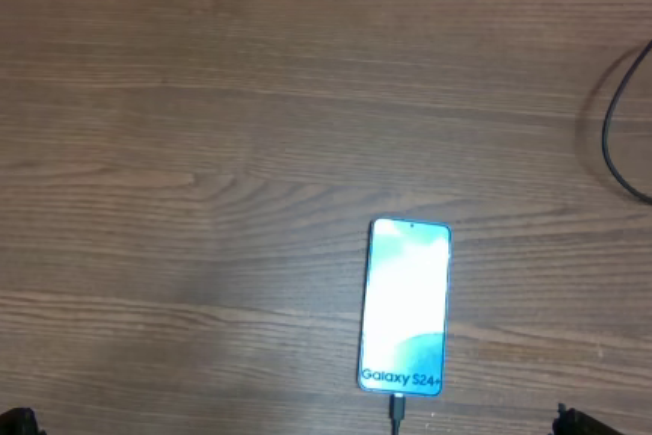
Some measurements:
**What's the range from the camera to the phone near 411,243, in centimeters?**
It's 45.3 centimeters away.

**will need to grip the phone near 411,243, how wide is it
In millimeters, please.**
I'd say 76 millimeters.

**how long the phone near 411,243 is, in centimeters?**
Approximately 15.5 centimeters.

